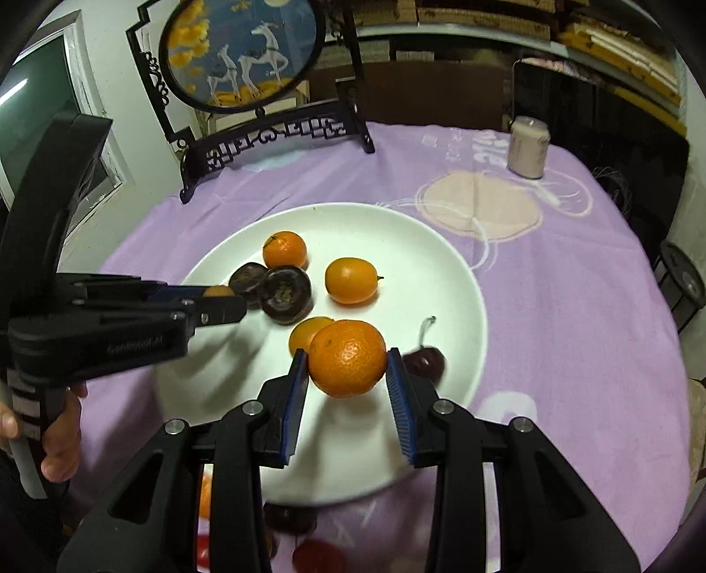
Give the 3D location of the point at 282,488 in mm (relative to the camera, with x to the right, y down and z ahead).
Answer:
(-37, 109, 115)

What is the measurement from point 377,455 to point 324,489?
0.036 metres

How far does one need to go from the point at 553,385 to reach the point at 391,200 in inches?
10.58

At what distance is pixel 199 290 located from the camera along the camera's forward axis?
6.68 inches

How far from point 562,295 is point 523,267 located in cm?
4.7

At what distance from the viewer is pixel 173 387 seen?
165 millimetres

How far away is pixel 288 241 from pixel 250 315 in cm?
7.2

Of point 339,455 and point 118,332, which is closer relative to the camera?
point 118,332

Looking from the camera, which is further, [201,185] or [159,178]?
[159,178]

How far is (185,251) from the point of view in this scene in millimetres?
316

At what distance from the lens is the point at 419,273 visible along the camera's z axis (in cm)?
21.8

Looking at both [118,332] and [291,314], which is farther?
[291,314]

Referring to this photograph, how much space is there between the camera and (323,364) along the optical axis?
0.108m

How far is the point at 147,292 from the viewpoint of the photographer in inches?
5.49

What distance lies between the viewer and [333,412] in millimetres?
162

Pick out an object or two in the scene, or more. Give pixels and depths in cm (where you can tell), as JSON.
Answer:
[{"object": "dark cherry", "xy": [426, 362], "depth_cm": 14.7}, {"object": "plate", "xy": [424, 247], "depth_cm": 22.1}, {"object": "pale can", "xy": [527, 148], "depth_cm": 29.5}, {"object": "orange mandarin", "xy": [347, 358], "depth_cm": 10.7}, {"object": "round painted panel", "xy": [243, 53]}]

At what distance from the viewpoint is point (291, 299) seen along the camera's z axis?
0.660 ft

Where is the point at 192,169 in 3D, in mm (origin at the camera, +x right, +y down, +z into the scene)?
(-328, -246, 456)
